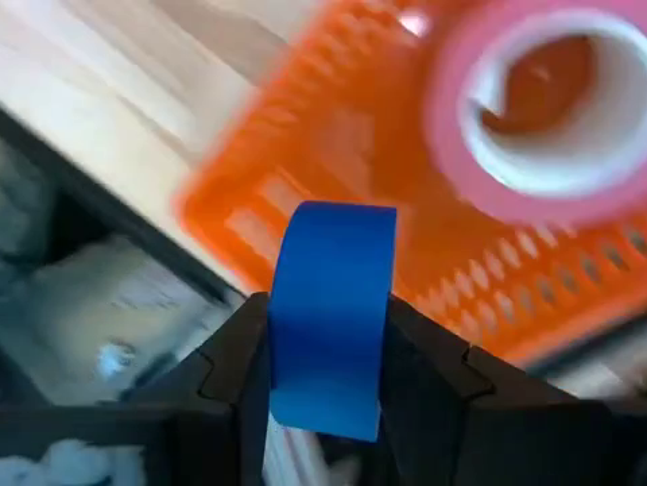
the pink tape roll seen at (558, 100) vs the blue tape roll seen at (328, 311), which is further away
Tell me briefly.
It would be the pink tape roll.
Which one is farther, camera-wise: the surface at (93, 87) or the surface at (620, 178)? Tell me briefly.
The surface at (93, 87) is deeper.
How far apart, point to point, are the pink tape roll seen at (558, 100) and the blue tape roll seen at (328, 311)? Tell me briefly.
Roughly 4.5 inches in a straight line.
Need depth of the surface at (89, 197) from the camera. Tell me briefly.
It's 8.7 inches away.
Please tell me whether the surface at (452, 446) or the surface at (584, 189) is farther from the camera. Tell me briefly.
The surface at (584, 189), it's more distant.
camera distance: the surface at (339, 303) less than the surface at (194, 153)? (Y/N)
Y.
